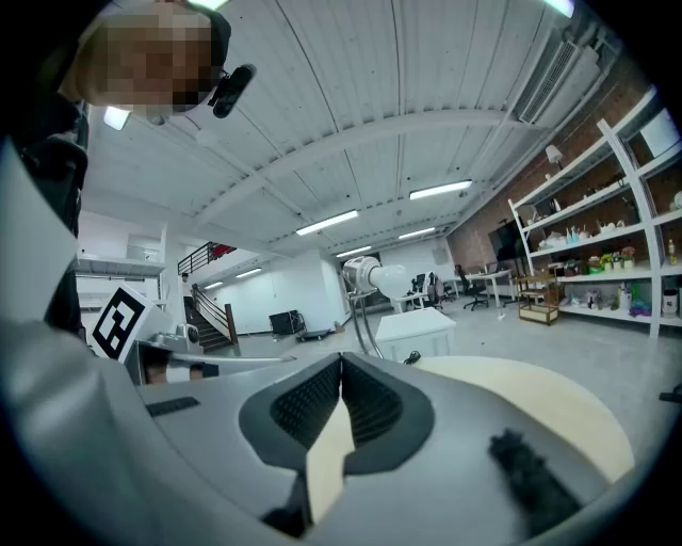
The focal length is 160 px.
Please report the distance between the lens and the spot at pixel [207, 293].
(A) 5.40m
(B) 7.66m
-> A
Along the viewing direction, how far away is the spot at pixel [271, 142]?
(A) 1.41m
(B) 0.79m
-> A
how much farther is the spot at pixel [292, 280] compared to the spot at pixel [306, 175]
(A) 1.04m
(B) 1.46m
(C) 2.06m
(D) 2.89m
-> D
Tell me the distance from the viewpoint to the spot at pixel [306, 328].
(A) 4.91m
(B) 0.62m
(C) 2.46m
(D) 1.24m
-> A
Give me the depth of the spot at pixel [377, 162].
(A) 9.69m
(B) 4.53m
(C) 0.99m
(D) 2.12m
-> D
